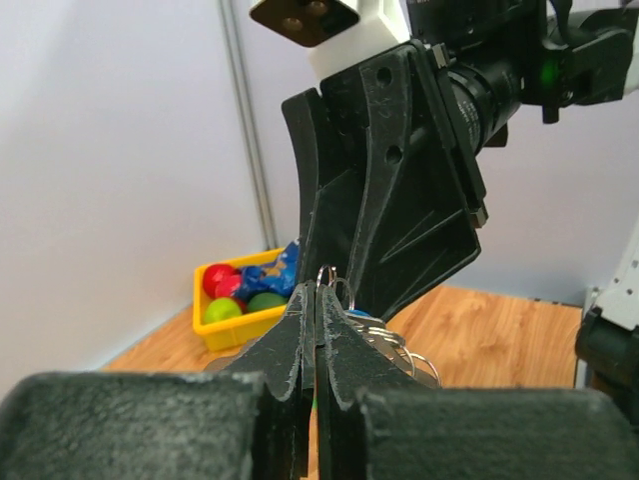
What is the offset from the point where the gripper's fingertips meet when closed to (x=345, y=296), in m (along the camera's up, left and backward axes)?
(-0.004, -0.012, -0.023)

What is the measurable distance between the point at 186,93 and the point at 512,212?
0.679 metres

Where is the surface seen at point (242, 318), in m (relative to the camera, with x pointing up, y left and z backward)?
(-0.133, 0.131, -0.732)

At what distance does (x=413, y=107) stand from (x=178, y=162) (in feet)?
2.560

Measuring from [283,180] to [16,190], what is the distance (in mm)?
562

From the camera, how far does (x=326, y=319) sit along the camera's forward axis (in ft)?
0.359

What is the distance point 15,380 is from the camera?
66.3cm

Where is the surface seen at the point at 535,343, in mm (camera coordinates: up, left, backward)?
(-162, -339, -674)

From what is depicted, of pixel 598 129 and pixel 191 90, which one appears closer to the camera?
pixel 598 129

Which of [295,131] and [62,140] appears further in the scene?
[62,140]

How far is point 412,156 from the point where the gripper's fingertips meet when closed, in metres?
0.074

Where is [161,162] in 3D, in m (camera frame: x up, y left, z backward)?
(0.152, 0.310, -0.845)

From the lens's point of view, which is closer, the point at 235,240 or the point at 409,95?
the point at 409,95

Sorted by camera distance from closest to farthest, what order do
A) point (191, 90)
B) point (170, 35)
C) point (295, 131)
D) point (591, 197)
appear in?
point (295, 131)
point (591, 197)
point (170, 35)
point (191, 90)

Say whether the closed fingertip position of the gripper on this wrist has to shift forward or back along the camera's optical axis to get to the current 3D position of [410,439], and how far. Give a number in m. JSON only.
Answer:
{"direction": "back", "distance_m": 0.118}

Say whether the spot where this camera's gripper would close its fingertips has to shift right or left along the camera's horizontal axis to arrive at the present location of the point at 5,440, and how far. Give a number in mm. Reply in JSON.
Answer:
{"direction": "left", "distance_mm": 21}

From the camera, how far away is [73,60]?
685mm

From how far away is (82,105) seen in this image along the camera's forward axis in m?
0.705

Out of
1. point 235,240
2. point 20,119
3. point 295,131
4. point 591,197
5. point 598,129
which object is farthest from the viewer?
point 235,240

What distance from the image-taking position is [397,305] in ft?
0.622

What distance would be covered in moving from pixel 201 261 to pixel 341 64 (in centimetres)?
81.7

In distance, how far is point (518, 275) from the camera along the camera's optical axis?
2.752 feet

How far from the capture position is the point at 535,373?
2.030 feet

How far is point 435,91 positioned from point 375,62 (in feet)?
0.090

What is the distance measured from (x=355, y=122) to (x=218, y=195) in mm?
820

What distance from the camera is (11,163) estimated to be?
24.66 inches

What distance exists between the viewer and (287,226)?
3.662 ft
